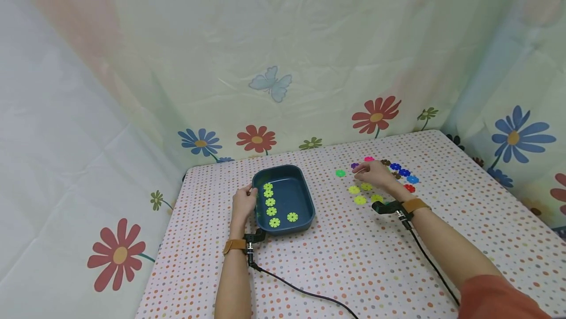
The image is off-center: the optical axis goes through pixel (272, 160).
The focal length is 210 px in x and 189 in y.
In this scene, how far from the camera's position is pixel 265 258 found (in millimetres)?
563

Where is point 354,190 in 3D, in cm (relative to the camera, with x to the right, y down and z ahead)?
(25.9, 10.4, 66.0)

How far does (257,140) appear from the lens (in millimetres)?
797

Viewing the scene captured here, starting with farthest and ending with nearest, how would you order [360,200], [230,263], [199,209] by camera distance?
[199,209] > [360,200] > [230,263]

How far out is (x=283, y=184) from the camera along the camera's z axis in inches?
28.88

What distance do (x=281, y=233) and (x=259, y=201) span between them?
136mm

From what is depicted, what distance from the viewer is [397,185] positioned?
1.629 feet

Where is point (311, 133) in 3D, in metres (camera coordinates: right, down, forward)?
(0.148, -0.111, 0.784)

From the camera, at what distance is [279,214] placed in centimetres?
64.9

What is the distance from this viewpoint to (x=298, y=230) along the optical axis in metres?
0.60

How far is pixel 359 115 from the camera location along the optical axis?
2.363 ft

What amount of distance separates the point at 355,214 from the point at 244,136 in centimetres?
46.9

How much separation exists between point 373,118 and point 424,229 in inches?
17.37

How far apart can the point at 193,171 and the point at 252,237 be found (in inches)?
18.87

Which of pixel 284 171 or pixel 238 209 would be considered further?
pixel 284 171

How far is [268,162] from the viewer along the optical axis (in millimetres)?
842

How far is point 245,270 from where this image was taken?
1.575 feet

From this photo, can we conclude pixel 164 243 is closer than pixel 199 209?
Yes

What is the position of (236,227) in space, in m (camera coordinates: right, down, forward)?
(-0.088, 0.186, 0.527)

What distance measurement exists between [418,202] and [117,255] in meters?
0.71

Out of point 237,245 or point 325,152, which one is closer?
point 237,245

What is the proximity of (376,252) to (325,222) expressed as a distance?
0.14 metres

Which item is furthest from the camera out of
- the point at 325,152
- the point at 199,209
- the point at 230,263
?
the point at 325,152
